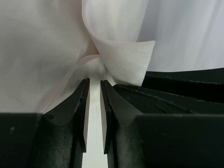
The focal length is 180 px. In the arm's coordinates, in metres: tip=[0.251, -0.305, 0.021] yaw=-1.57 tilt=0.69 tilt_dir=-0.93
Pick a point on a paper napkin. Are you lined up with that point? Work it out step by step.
Paper napkin: at (120, 14)
Spot straight below the gripper: (92, 82)
Offset right in the picture ≈ 0.026 m
Offset up in the picture ≈ 0.056 m
Picture right, in the arm's axes = (cos(yaw), sin(yaw)) = (cos(-1.57), sin(-1.57)) = (0.001, -1.000)
Picture up, in the arm's axes = (-sin(yaw), cos(yaw)) = (1.000, 0.001)
Move = offset right × picture right + offset up × picture up = 0.026 × (0.001, -1.000) + 0.056 × (1.000, 0.001) = (0.056, -0.026) m
New position = tip + move = (0.251, -0.305) + (0.056, -0.026) = (0.307, -0.331) m
Length of the move = √(0.056² + (-0.026)²) = 0.062 m
Lined up (within 0.02 m)? 0.062 ≥ 0.02, so no
